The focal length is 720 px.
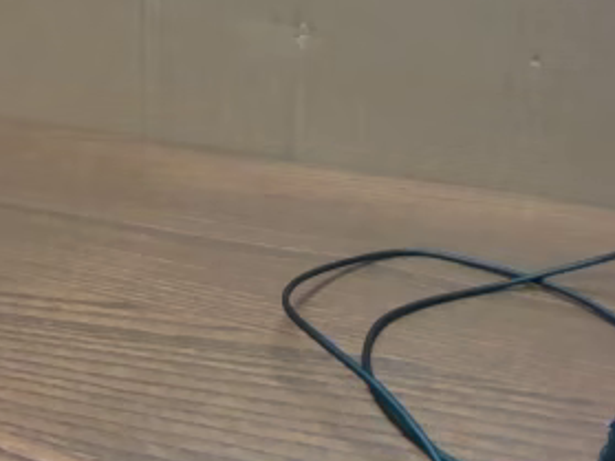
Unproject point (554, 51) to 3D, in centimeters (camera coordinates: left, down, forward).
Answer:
(-19.6, -14.3, 57.6)

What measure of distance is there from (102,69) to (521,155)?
39.4cm

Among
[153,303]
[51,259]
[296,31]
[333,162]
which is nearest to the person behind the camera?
[153,303]

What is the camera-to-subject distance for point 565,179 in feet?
2.030

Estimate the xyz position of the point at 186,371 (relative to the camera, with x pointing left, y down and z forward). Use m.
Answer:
(0.067, 0.077, 0.397)

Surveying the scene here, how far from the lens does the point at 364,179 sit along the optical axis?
0.634 metres

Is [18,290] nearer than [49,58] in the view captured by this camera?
Yes

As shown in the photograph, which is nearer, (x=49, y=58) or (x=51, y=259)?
(x=51, y=259)

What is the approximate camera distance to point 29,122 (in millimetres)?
717

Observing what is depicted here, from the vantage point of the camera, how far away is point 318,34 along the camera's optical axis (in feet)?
2.009

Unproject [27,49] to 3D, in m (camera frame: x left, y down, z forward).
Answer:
(0.279, -0.180, 0.684)

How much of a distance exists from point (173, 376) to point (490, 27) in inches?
14.87

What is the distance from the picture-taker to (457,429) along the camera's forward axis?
374 millimetres

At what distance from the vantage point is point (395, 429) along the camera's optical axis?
371 mm

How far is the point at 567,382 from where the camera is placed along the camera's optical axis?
1.352 ft

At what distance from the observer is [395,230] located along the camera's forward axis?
1.829ft

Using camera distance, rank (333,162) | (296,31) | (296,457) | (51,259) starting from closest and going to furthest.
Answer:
(296,457), (51,259), (296,31), (333,162)

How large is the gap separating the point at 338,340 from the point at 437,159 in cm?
26.0

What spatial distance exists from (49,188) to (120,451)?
0.307 meters

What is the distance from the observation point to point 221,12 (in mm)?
623

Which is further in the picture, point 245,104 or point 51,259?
point 245,104

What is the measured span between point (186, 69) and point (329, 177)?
0.169 m

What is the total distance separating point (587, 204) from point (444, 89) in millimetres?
154
